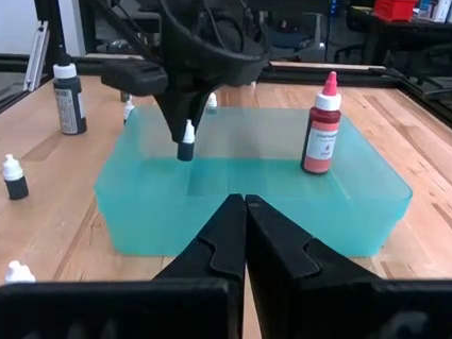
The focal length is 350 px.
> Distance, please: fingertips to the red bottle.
About 11.9in straight-line.
